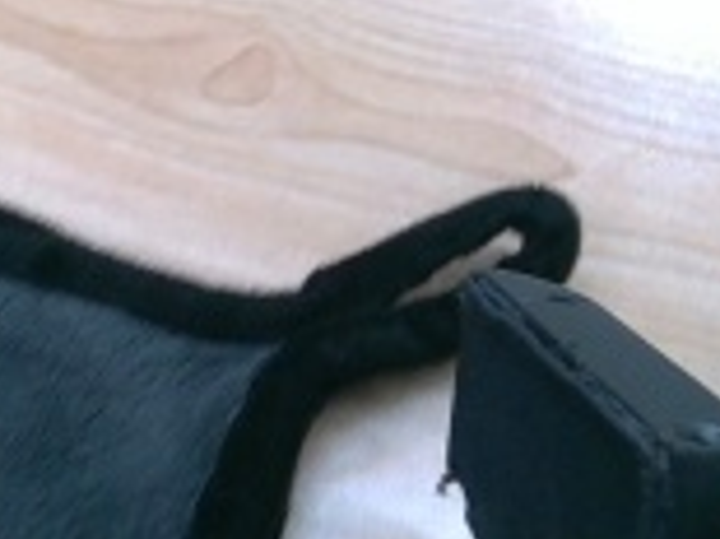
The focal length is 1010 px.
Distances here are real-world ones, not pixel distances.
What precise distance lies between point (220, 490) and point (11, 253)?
53mm

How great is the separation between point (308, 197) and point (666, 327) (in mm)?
58

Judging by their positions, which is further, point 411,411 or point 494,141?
point 494,141

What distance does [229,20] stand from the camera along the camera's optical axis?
7.52 inches

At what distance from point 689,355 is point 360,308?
0.161 ft

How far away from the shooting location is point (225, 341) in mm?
157

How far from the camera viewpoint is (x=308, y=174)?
176 mm

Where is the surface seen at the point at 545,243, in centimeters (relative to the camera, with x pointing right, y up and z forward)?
(2.7, 0.4, 16.6)

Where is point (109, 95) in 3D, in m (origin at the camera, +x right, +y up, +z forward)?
(-0.046, 0.032, 0.182)

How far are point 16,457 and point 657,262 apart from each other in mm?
103

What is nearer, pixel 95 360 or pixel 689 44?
pixel 95 360

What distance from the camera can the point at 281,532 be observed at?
0.15 metres

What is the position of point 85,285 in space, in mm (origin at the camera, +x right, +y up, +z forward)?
(-44, -3, 159)

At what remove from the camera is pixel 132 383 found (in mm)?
152

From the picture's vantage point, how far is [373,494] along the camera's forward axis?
0.15 meters

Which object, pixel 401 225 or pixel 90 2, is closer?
pixel 401 225

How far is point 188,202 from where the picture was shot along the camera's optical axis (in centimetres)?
17.2

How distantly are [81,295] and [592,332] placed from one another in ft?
0.30

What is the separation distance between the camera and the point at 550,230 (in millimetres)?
167

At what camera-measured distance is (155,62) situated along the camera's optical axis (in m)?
0.19
